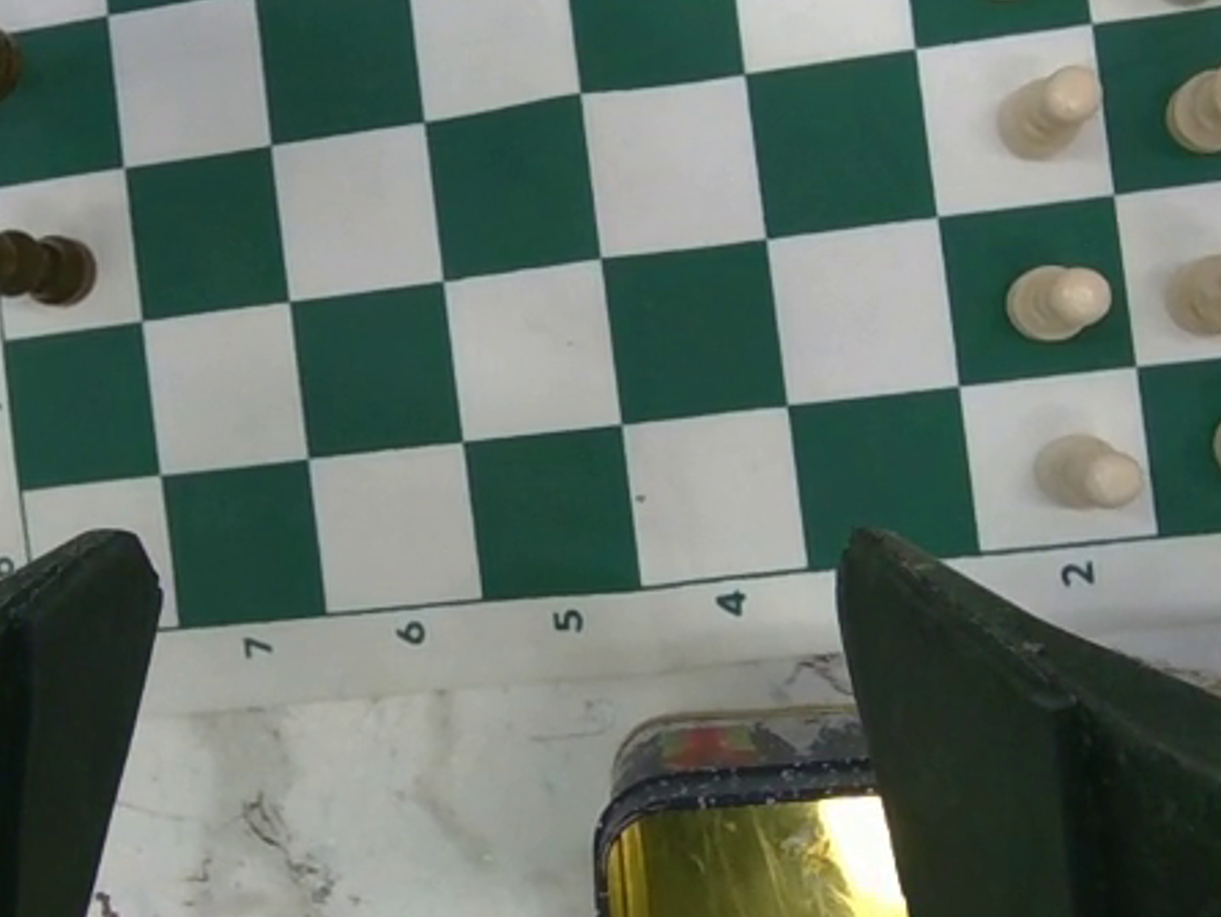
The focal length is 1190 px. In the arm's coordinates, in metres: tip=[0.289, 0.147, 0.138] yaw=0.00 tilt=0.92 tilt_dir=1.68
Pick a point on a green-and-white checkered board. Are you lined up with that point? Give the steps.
Green-and-white checkered board: pixel (496, 119)
Where the gripper would land, going straight down: (588, 514)
Gap right in the picture ≈ -0.019 m
Gap up in the picture ≈ 0.091 m
Picture right, in the arm's axes = (cos(yaw), sin(yaw)) = (cos(0.00), sin(0.00)) = (1.000, 0.000)
Picture up, in the arm's axes = (-sin(yaw), cos(yaw)) = (0.000, 1.000)
Move = gap right × picture right + gap up × picture up = -0.019 × (1.000, 0.000) + 0.091 × (0.000, 1.000) = (-0.019, 0.091) m
New position = tip + move = (0.289, 0.147) + (-0.019, 0.091) = (0.270, 0.238) m
Length of the move = √((-0.019)² + 0.091²) = 0.093 m
Lined up (within 0.02 m)? 0.093 ≥ 0.02, so no
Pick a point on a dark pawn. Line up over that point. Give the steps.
Dark pawn: pixel (15, 264)
Where the gripper would land, going straight down: (588, 514)
Gap right in the picture ≈ -0.120 m
Gap up in the picture ≈ 0.056 m
Picture right, in the arm's axes = (cos(yaw), sin(yaw)) = (cos(0.00), sin(0.00)) = (1.000, 0.000)
Picture up, in the arm's axes = (-sin(yaw), cos(yaw)) = (0.000, 1.000)
Move = gap right × picture right + gap up × picture up = -0.120 × (1.000, 0.000) + 0.056 × (0.000, 1.000) = (-0.120, 0.056) m
New position = tip + move = (0.289, 0.147) + (-0.120, 0.056) = (0.169, 0.203) m
Length of the move = √((-0.120)² + 0.056²) = 0.132 m
Lined up before the move (within 0.02 m)? 0.132 ≥ 0.02, so no
